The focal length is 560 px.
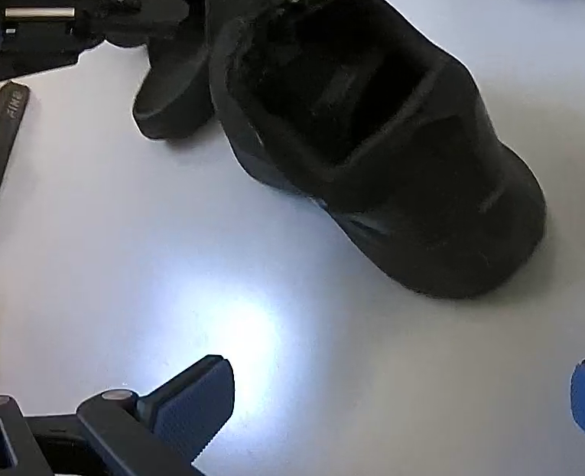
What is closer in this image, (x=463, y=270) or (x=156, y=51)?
(x=463, y=270)

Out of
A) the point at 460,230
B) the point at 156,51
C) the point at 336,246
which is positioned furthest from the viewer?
the point at 156,51

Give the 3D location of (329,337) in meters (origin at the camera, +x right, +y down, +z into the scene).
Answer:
(0.019, 0.054, 0.309)

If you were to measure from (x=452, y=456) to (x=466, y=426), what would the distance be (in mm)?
16

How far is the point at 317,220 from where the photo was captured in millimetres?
346

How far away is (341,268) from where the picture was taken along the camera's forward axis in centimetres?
32.3

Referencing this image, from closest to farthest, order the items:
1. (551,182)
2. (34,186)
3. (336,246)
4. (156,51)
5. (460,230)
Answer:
(460,230) < (551,182) < (336,246) < (156,51) < (34,186)

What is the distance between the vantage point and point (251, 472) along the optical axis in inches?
11.80

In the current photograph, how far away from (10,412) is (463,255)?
20.4 centimetres

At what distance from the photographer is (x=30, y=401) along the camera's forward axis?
1.429 ft

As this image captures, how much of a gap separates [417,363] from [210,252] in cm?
16.6

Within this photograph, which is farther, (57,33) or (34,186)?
(34,186)

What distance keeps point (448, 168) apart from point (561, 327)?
101mm

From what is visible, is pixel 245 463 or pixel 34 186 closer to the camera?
pixel 245 463

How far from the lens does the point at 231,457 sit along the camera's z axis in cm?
31.0

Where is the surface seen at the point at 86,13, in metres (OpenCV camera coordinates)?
(-0.103, -0.105, 0.249)

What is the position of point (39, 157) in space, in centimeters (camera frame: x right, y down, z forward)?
(-29.1, -9.0, 60.6)

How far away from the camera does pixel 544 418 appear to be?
0.233m

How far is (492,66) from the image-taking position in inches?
12.89

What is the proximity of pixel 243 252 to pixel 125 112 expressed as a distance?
250 mm

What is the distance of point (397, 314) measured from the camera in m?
0.293

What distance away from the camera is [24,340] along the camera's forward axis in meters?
0.475

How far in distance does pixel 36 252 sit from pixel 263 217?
11.05 inches
